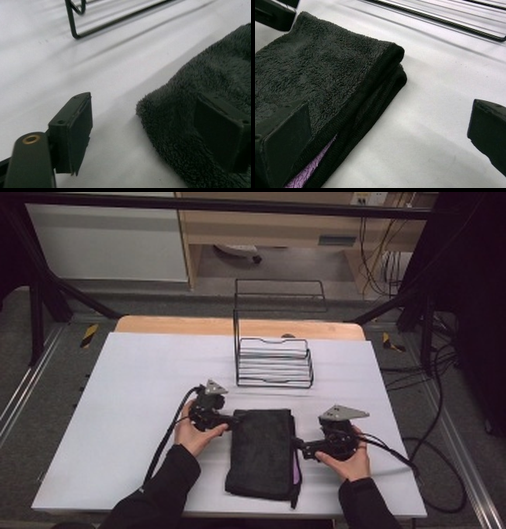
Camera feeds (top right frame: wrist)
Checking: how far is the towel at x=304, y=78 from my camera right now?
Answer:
About 14.8 cm from the camera.
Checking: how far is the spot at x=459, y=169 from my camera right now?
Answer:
About 11.6 cm from the camera.
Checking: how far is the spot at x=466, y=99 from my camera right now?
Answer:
About 14.4 cm from the camera.
